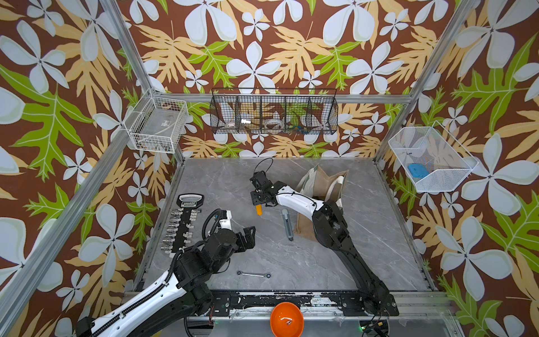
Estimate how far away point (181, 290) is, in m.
0.488
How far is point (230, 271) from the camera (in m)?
0.835
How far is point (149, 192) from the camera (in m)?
0.952
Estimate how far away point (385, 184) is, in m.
1.172
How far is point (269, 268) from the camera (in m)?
0.842
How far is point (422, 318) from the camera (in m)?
0.735
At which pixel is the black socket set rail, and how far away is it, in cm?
(178, 230), 93.0 cm
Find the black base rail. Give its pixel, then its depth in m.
(241, 303), 0.761 m
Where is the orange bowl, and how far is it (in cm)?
(286, 319), 72.0 cm
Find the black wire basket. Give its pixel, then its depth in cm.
(289, 111), 98.2 cm
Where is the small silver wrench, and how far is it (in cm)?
(267, 275), 82.1 cm
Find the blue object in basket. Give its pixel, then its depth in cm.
(417, 170), 82.4 cm
